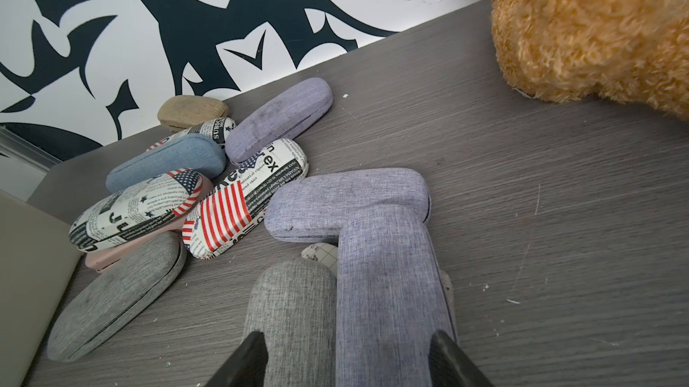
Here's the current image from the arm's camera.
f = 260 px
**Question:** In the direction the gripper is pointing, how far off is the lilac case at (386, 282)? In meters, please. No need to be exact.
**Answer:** 0.05 meters

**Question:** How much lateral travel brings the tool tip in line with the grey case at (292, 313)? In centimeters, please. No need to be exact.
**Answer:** left 4 centimeters

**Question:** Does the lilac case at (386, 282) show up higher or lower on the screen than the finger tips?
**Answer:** higher

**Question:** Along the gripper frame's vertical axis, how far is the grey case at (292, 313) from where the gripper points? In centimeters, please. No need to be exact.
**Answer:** down 4 centimeters

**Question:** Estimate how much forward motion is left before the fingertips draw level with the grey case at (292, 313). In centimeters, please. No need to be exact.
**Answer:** 4 centimeters

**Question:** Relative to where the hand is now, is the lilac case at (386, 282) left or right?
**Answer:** right

